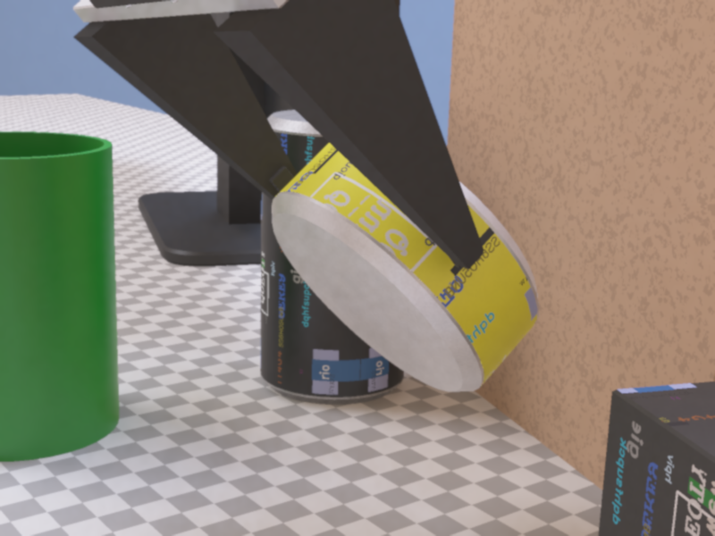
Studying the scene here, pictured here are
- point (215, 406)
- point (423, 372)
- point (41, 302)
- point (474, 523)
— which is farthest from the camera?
point (215, 406)

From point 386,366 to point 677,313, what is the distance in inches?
6.12

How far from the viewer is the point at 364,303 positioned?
0.326m

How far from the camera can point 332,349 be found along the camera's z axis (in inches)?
17.93

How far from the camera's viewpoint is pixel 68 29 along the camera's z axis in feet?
12.040

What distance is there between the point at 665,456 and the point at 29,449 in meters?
0.250

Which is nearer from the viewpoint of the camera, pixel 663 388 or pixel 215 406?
pixel 663 388

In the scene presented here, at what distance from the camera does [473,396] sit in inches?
18.95

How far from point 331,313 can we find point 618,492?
20.3 cm

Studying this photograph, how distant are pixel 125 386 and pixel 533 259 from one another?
7.48 inches

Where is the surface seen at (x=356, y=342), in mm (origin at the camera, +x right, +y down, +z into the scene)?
(-1, 32, 456)

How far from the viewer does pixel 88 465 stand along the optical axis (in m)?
0.399

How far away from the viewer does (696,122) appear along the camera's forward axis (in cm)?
33.0

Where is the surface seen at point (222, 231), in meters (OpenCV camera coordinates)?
(-0.094, -0.025, 0.748)

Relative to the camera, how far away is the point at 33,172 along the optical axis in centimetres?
37.8

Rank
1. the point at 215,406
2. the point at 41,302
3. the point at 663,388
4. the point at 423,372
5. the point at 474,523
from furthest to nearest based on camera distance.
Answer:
the point at 215,406, the point at 41,302, the point at 474,523, the point at 423,372, the point at 663,388

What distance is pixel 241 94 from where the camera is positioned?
1.123 ft

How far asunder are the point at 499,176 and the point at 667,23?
0.410 ft

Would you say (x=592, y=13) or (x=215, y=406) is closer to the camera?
(x=592, y=13)

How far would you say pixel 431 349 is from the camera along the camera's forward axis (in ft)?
1.023

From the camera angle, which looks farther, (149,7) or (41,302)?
(41,302)

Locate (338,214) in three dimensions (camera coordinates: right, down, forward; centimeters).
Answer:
(-0.5, -1.5, 29.4)

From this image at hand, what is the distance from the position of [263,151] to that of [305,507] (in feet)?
0.407
